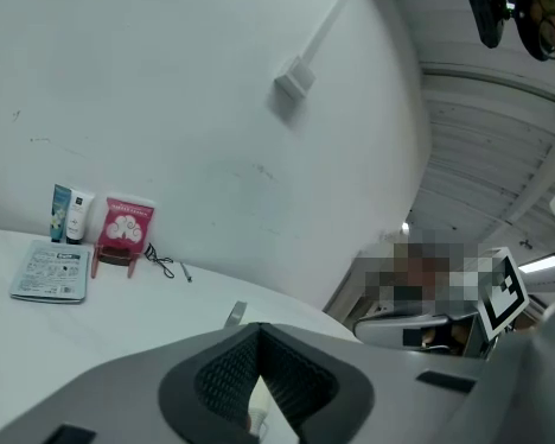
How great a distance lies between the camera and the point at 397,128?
0.947 metres

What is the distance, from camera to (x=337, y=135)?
624 millimetres

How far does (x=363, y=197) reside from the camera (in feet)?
3.016

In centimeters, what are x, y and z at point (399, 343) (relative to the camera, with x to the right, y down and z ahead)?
(13.5, 12.7, 15.1)

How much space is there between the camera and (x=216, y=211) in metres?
0.439

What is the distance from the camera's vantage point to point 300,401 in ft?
0.200

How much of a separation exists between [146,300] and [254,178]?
38.1 cm

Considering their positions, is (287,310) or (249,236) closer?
(287,310)

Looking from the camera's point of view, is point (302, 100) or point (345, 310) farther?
point (345, 310)

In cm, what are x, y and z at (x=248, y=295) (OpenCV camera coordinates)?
(-7.6, 19.6, 44.9)

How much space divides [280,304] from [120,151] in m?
0.544

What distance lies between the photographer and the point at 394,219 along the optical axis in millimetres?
1444

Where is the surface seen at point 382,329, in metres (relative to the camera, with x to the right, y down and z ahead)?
(0.119, 0.115, 0.166)

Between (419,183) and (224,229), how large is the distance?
2140 millimetres

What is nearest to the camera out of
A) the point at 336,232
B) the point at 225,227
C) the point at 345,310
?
the point at 225,227

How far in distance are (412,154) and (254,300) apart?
1607 millimetres

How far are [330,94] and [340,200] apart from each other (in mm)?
422

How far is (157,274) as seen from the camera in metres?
0.315

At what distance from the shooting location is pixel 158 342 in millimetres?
184

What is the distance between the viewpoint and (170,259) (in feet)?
1.280

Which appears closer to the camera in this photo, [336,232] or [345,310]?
[336,232]

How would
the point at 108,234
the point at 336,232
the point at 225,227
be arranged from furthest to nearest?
the point at 336,232 > the point at 225,227 > the point at 108,234

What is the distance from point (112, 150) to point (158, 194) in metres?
0.131
